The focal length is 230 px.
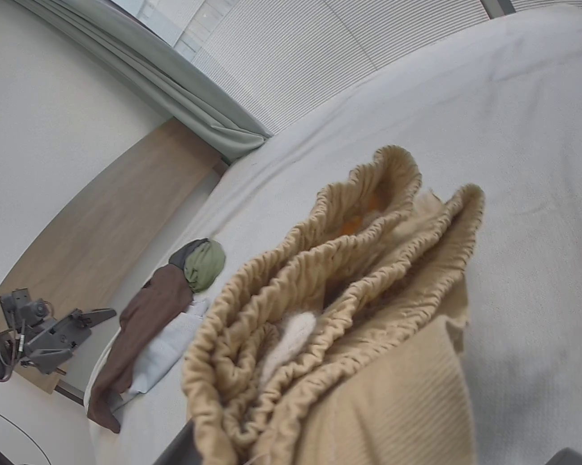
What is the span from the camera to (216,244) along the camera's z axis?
20.58 inches

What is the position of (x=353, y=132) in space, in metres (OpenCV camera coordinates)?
(0.143, -0.222, 0.511)

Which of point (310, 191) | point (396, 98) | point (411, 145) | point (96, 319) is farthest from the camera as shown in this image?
point (396, 98)

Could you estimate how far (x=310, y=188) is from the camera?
0.44 meters

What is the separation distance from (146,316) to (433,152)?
22.17 inches

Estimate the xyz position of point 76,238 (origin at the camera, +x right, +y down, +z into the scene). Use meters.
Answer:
(-0.845, -0.013, 0.683)

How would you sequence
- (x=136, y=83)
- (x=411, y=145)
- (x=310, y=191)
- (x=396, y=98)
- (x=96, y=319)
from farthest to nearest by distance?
(x=136, y=83) > (x=396, y=98) > (x=310, y=191) > (x=411, y=145) > (x=96, y=319)

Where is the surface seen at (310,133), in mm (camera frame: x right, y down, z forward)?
(68, -320, 745)

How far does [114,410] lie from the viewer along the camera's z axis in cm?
29.2

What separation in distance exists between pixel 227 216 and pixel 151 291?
0.975ft

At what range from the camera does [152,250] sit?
924 millimetres

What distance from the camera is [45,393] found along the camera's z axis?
15.48 inches

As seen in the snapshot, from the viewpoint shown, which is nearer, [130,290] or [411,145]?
[411,145]

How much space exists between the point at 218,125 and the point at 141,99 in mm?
537

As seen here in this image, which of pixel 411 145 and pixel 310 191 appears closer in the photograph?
pixel 411 145

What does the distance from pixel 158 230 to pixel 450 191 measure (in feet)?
3.51

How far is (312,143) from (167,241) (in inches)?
30.64

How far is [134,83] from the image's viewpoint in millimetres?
1017

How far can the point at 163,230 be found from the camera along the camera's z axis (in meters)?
1.00

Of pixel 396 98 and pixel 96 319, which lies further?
pixel 396 98

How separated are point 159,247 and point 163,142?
601 millimetres

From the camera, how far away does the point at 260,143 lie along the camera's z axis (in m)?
1.23

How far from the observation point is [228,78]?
1186 millimetres
